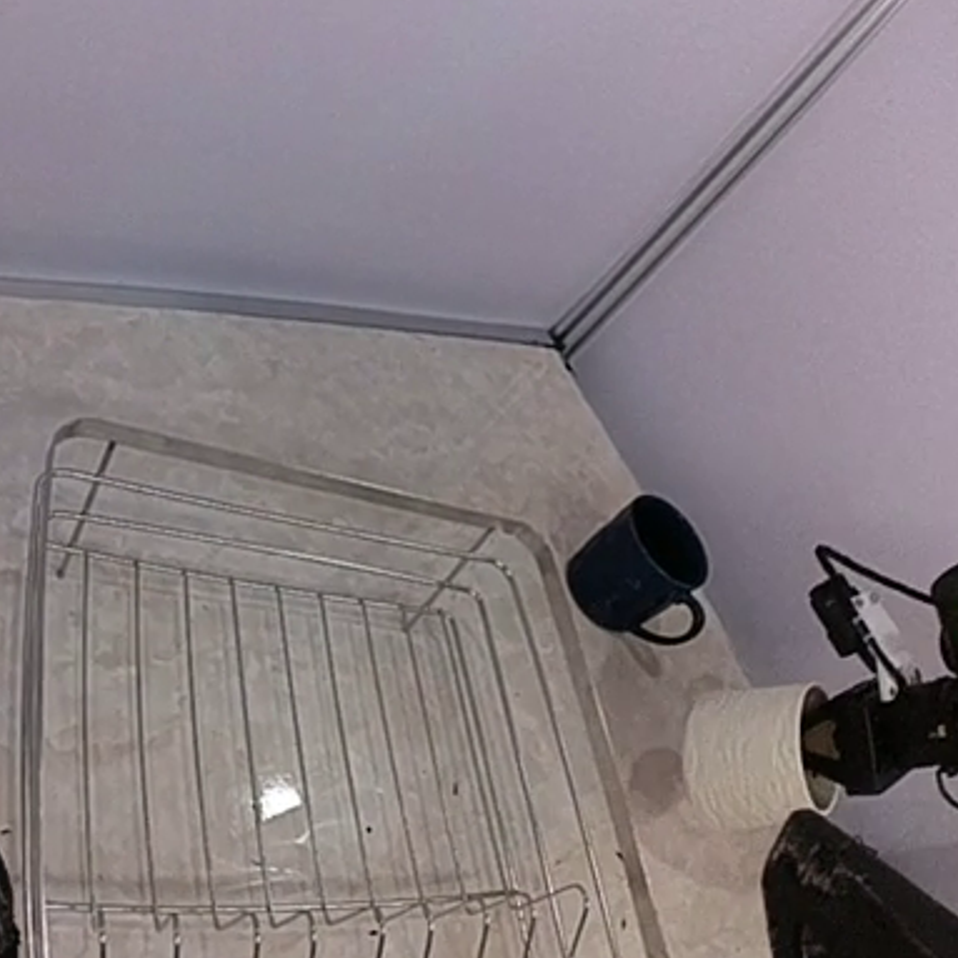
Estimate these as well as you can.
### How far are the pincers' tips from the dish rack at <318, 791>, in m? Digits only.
0.411

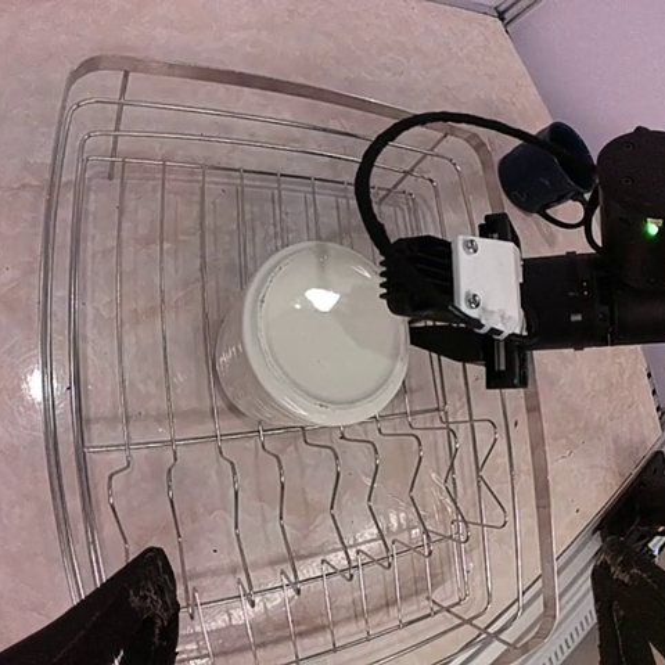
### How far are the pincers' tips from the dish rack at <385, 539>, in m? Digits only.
0.305

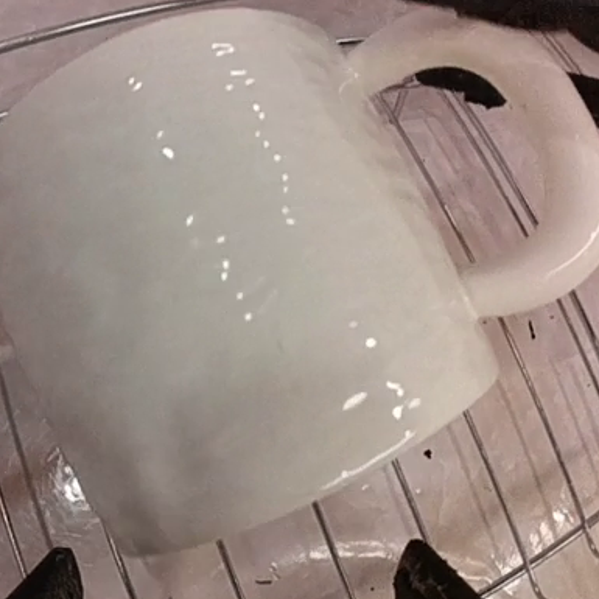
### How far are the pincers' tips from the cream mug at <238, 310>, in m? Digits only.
0.051

